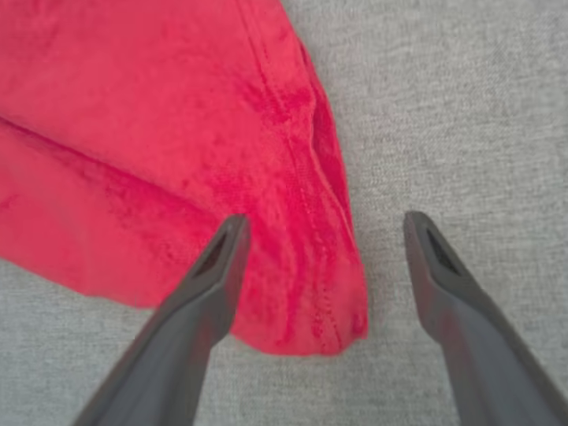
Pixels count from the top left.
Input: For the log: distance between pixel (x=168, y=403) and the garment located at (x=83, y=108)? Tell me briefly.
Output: approx 13.3cm
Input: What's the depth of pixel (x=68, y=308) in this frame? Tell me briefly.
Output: It's 16.7cm away.
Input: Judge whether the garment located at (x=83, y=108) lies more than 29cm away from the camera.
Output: nope
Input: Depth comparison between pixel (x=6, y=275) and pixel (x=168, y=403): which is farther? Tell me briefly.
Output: Looks like pixel (x=6, y=275).
